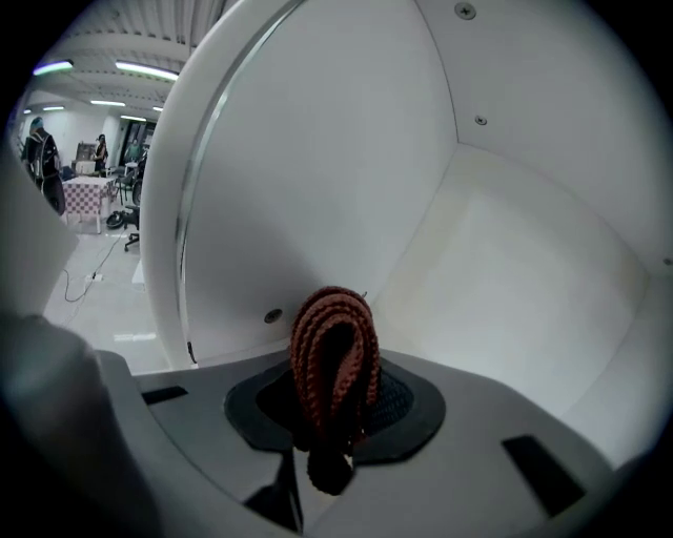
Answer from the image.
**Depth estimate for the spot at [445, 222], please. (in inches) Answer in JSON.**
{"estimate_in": 7.7}

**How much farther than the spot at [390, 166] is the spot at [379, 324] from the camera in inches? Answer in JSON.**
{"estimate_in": 5.9}

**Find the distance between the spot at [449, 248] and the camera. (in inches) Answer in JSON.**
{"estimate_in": 7.6}

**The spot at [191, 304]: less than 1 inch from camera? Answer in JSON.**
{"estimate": false}

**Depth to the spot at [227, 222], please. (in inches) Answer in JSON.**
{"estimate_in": 2.4}

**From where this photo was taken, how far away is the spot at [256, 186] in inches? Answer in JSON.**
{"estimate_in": 2.4}

